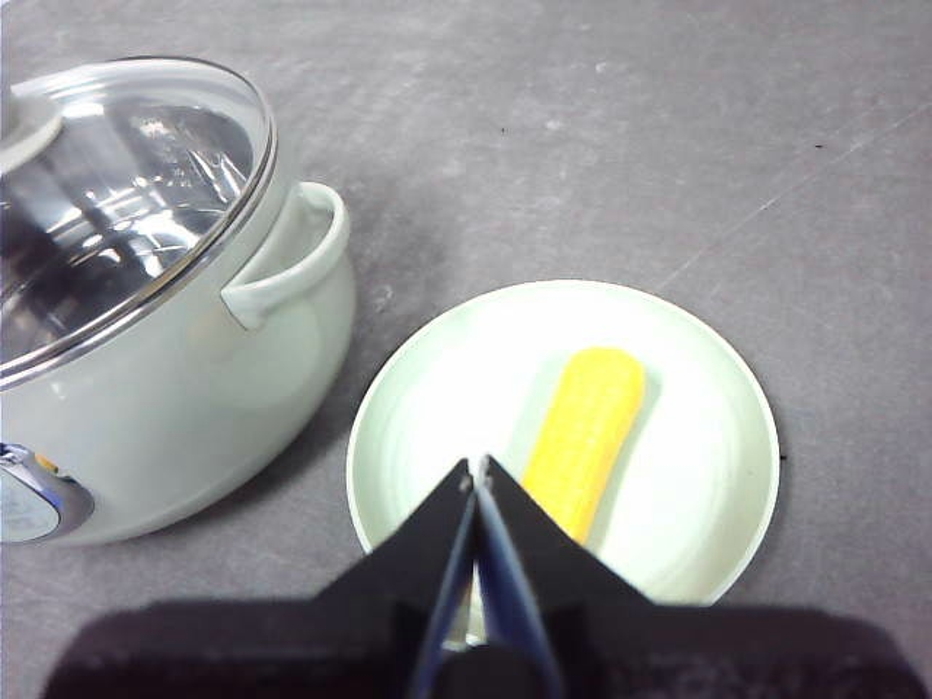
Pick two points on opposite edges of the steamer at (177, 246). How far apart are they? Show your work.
Physical span ~ 25.0 cm
Opposite edges: (177, 58), (177, 520)
Apparent span = 520 - 58 = 462 px
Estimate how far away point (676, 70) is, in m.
0.53
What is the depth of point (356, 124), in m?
0.56
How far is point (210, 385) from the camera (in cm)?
27.9
